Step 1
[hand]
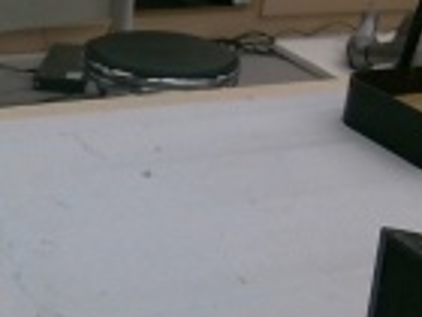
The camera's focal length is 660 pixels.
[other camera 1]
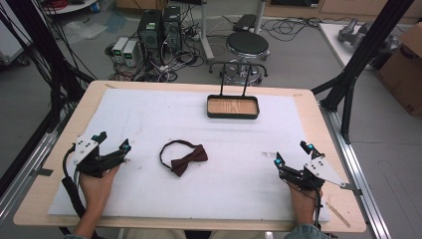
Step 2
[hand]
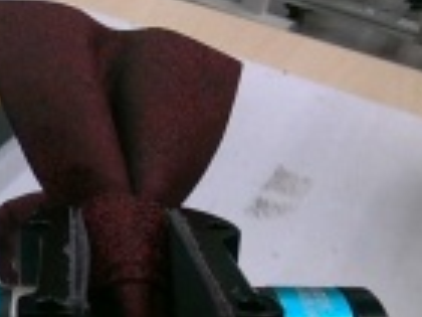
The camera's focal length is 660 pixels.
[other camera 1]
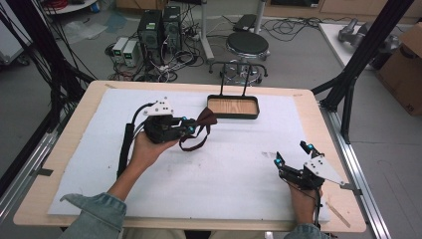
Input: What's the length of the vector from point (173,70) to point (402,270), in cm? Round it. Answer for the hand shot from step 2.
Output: They're about 26 cm apart.
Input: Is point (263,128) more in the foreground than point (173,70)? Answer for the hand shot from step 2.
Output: No.
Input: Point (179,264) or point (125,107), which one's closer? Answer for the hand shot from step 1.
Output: Point (179,264), it seems.
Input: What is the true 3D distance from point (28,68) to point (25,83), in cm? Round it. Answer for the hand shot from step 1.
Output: 15 cm or so.
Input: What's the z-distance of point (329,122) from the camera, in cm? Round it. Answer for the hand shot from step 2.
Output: I'd say 47 cm.
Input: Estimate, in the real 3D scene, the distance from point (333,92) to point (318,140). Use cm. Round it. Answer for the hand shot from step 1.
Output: That's roughly 14 cm.
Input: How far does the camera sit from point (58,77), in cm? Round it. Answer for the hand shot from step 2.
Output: I'd estimate 13 cm.
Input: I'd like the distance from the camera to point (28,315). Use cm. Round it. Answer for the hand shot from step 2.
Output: Its depth is about 7 cm.
